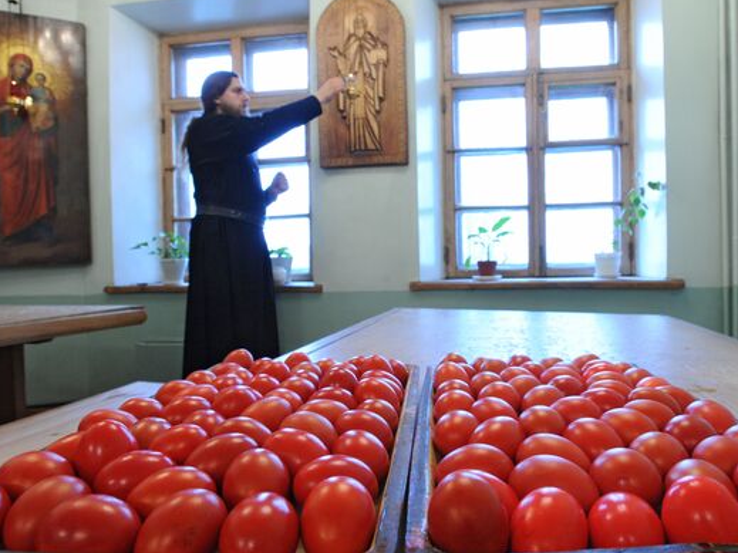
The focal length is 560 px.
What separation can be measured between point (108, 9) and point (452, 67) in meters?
2.14

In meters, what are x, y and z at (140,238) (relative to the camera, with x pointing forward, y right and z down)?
(3.80, -1.48, -0.25)

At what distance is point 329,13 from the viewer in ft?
10.4

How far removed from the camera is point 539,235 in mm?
3337

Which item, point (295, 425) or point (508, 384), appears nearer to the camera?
point (295, 425)

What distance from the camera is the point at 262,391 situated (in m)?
0.91

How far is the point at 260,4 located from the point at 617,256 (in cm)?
262

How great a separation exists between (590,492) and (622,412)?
0.66ft

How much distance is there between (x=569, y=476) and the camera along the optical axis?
47 centimetres

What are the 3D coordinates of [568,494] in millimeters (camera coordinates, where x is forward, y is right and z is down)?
(432, 160, 175)

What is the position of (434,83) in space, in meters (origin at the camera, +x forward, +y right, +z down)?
(3.34, 0.40, -1.16)

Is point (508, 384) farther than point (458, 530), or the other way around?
point (508, 384)

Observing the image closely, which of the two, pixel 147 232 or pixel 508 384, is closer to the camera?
pixel 508 384

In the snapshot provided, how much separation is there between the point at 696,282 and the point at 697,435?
2528 mm

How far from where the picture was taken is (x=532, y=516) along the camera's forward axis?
1.32ft

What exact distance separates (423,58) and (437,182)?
2.32 ft

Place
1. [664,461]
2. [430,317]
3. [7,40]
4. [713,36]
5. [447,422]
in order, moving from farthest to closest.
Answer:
1. [7,40]
2. [713,36]
3. [430,317]
4. [447,422]
5. [664,461]

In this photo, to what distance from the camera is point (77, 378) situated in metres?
3.68

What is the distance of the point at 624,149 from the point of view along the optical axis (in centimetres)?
321

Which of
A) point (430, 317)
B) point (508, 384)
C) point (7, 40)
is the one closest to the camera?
point (508, 384)

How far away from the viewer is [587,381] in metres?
0.87

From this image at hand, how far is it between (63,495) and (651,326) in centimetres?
173

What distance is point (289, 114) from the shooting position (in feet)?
8.39
